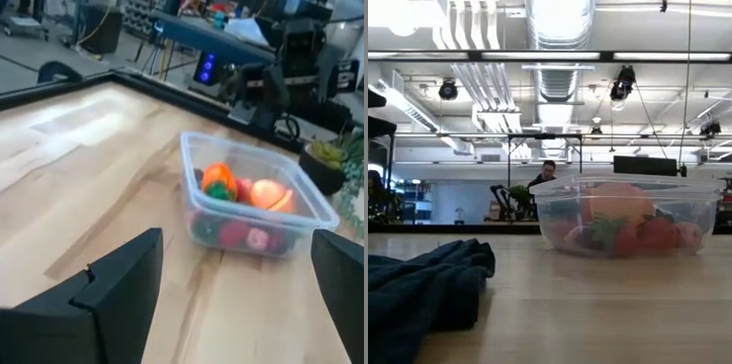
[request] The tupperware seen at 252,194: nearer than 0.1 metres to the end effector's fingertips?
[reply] no
